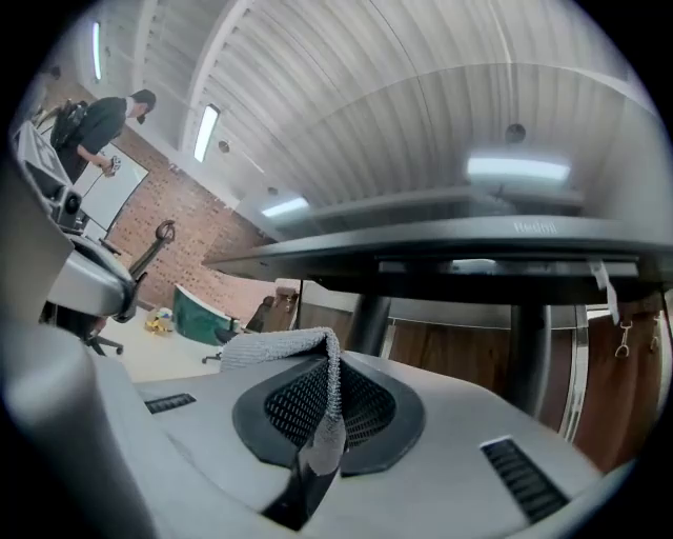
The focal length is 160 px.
Depth of pixel (399, 304) from the viewer?
0.35 m.

Quick one: depth of pixel (435, 161)?
1.62 m.

camera to pixel (270, 172) distance pls
2.47 m.

Pick the nearer of pixel (304, 296) and pixel (267, 160).
Pixel (304, 296).

What's nearer the camera in this picture, pixel (395, 322) or pixel (311, 164)?
Pixel (395, 322).

